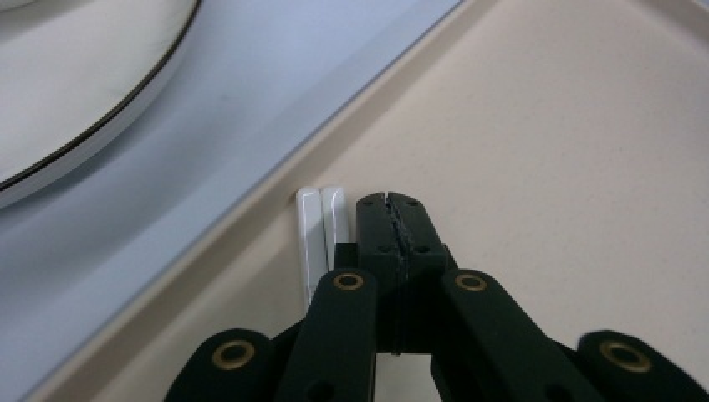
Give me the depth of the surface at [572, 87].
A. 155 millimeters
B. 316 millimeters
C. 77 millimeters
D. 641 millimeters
A
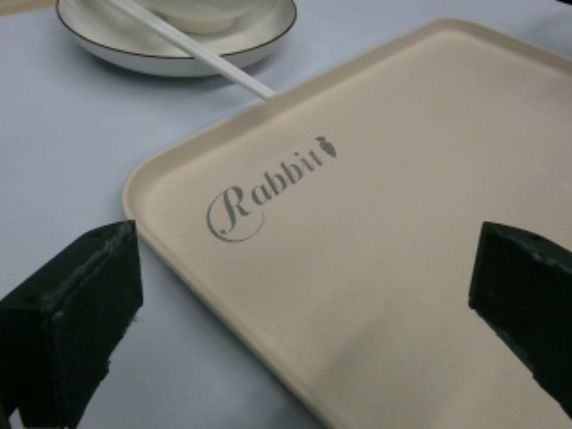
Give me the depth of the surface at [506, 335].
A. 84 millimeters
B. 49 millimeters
A
